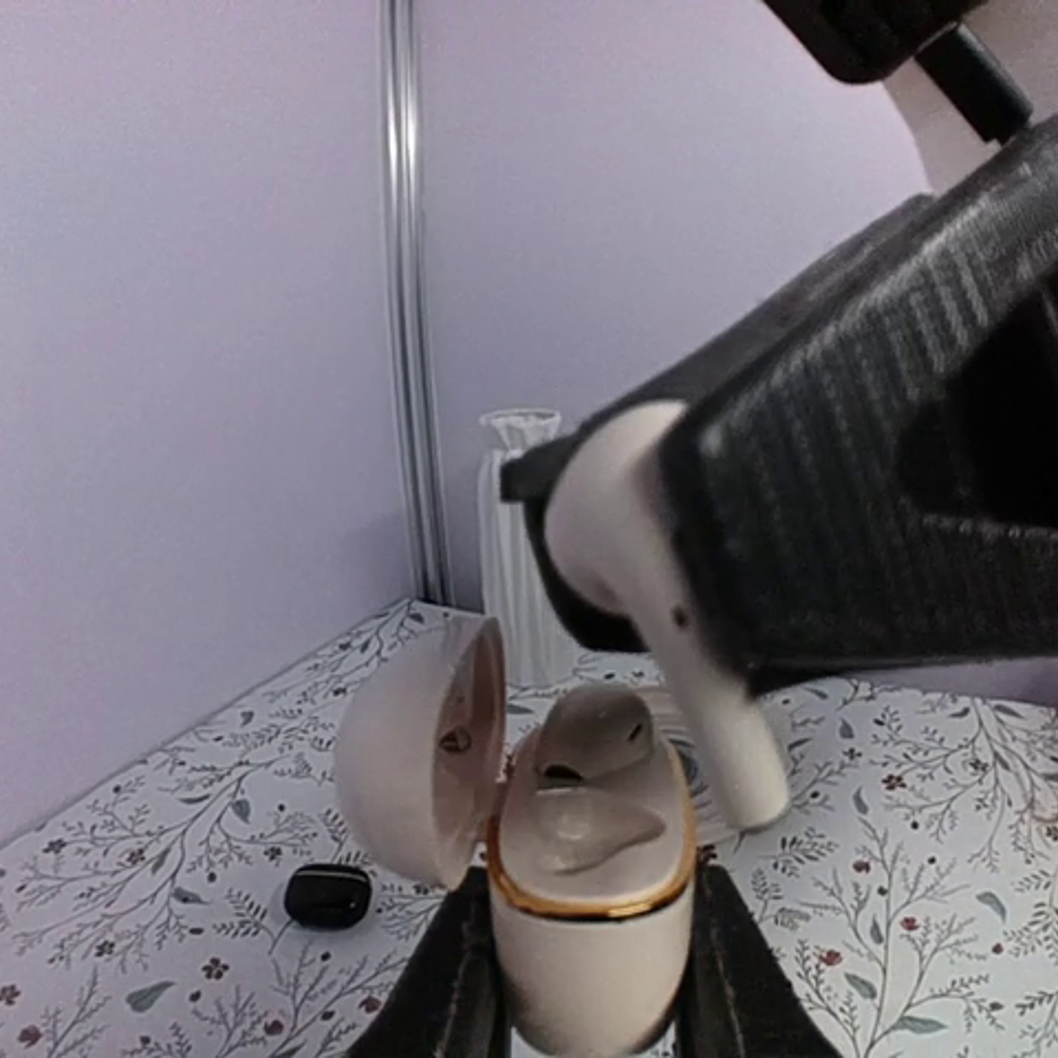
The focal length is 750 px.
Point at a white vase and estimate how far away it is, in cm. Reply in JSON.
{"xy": [541, 651], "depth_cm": 65.7}
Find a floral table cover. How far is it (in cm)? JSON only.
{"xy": [913, 891], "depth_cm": 39.9}
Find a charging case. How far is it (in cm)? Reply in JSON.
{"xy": [585, 825], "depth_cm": 7.6}
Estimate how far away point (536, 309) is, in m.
0.74
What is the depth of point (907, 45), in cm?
8.7
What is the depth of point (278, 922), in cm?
38.9
